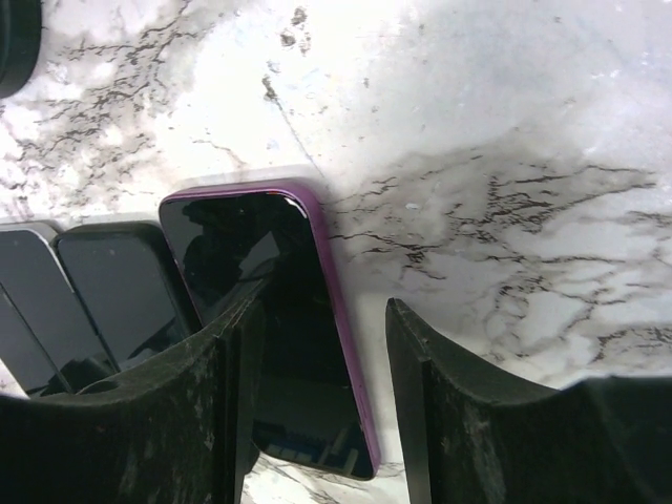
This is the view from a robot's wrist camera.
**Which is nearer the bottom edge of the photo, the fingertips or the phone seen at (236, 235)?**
The fingertips are nearer the bottom of the photo than the phone seen at (236, 235).

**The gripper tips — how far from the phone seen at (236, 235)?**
4.1 cm from the fingertips.

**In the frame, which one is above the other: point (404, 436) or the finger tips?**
In the frame, the finger tips are above point (404, 436).

